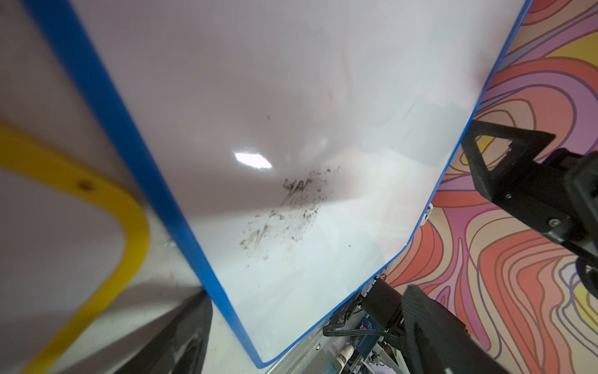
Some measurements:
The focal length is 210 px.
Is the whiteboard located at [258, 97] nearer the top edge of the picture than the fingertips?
Yes.
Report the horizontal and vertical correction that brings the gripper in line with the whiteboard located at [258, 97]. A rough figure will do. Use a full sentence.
The in-plane displacement between the gripper axis and the whiteboard located at [258, 97] amounts to 12 mm left and 81 mm up.
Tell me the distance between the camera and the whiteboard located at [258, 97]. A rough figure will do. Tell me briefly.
The depth of the whiteboard located at [258, 97] is 63 mm.
